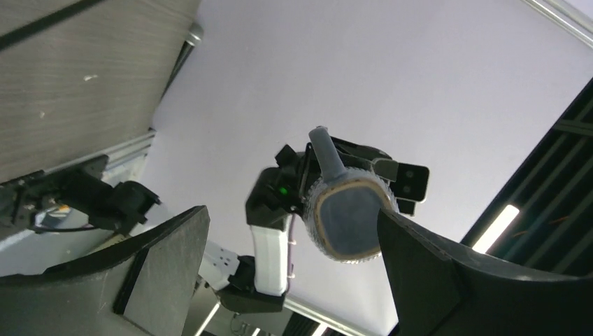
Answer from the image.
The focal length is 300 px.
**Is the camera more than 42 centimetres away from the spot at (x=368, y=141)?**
yes

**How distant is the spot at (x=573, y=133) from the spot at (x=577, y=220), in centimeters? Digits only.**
63.1

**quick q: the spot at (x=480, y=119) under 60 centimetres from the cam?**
no

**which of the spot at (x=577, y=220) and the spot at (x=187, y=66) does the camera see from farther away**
spot at (x=577, y=220)

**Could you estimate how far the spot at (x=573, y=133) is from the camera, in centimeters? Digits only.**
201.0

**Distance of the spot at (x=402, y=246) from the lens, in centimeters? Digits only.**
11.1

